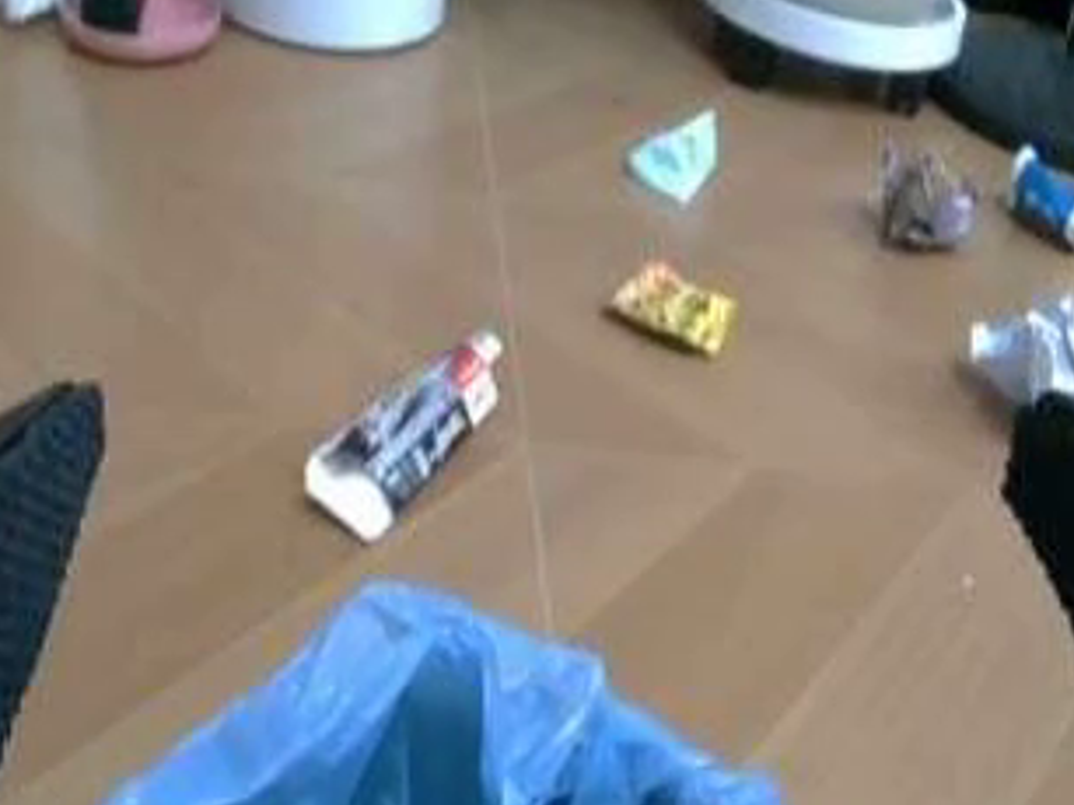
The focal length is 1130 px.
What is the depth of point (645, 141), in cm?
145.9
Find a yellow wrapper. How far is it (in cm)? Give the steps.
Position in the image: (662, 302)
Edge pixels: (628, 283), (727, 335)
Size in pixels = √((727 - 628)² + (335 - 283)²) = 112 px
Physical size ≈ 10.9 cm
Depth = focal length × physical size / size in pixels = 1130 × 10.9 / 112 = 110.0 cm
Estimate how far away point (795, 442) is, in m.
1.015
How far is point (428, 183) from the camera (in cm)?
129.7
